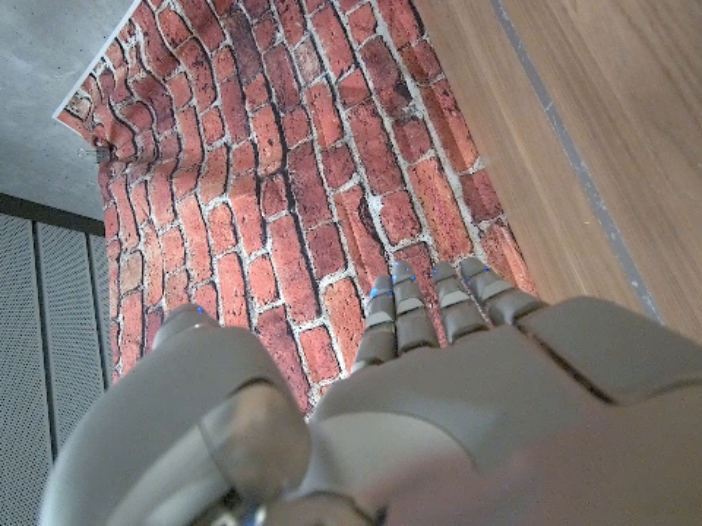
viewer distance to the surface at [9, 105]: 99.0 cm.
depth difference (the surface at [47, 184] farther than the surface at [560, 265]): 93.1 cm.
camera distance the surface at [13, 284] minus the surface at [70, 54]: 32.6 cm.
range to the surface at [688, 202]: 17.3 cm.
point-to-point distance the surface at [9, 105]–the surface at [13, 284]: 59.7 cm.
